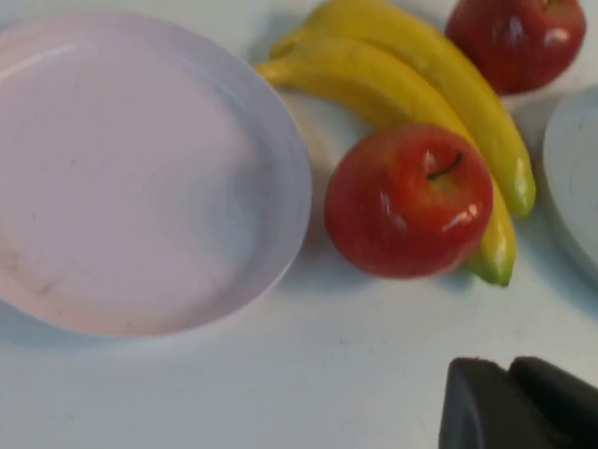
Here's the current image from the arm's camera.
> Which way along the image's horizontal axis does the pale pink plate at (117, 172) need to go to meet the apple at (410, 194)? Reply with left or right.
Right.
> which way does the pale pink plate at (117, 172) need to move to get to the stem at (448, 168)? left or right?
Right.
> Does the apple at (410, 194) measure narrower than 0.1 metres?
Yes.
